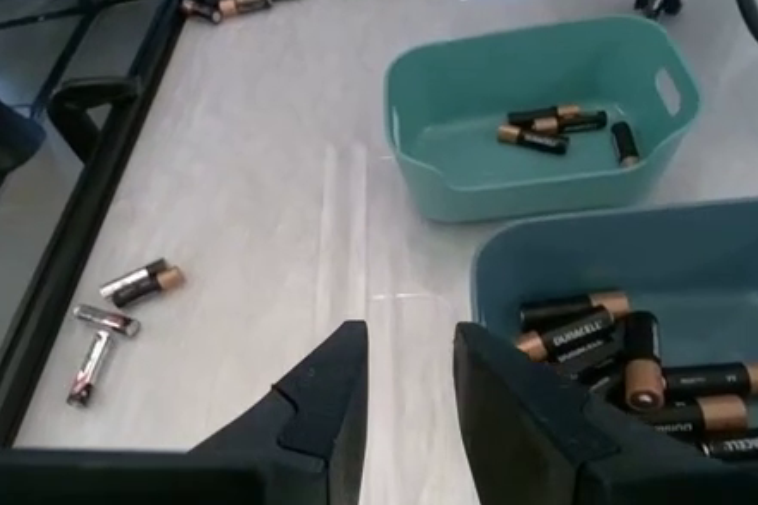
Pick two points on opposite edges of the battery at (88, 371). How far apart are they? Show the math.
True size ≈ 4.5 cm
Edge pixels: (74, 406), (106, 332)
Size in pixels = √((106 - 74)² + (406 - 332)²) = 81 px
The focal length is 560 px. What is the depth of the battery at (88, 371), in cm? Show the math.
Distance from the camera = focal length · true size / size in pixels = 560 · 4.5 / 81 = 31.1 cm
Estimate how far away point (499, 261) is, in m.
0.249
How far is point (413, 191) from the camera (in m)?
0.314
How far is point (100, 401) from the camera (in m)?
0.307
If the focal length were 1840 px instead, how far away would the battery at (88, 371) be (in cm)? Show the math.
Distance from the camera = focal length · true size / size in pixels = 1840 · 4.5 / 81 = 102.2 cm
